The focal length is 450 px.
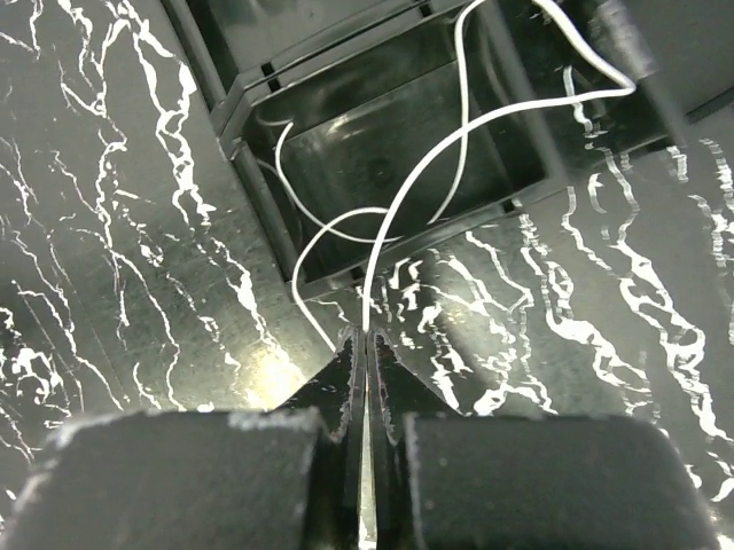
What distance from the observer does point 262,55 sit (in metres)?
0.32

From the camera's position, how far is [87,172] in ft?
1.11

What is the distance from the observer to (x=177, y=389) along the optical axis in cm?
34.6

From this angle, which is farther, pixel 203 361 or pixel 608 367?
pixel 203 361

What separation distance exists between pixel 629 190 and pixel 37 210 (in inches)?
17.24

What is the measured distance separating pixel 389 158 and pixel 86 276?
24.9cm

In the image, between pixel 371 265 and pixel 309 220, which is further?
pixel 309 220

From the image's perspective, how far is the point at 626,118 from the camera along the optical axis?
27.1cm

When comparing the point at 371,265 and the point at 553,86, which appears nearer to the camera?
the point at 371,265

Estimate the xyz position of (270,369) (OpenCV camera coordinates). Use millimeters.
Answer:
(-77, 68, 339)

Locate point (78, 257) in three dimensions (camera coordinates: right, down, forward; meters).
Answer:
(-0.227, -0.018, 0.344)

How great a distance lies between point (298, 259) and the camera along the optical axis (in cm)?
28.5

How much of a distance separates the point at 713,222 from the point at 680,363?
0.10m

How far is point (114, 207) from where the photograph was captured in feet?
1.11

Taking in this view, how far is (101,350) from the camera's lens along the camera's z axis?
349mm

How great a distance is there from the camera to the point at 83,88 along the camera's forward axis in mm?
332

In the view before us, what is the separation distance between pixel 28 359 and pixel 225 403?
16.6cm
